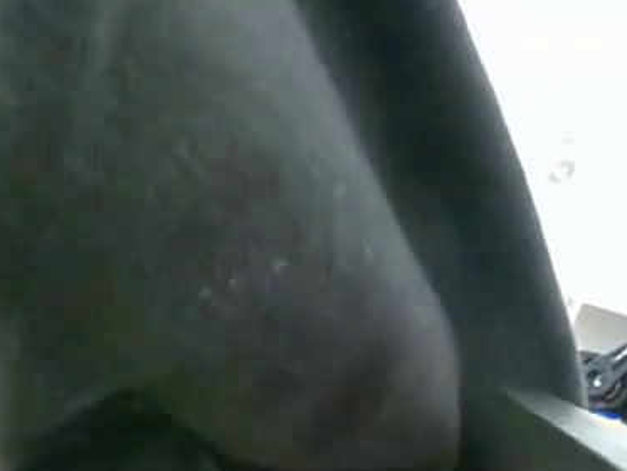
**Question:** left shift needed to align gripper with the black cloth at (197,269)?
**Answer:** yes

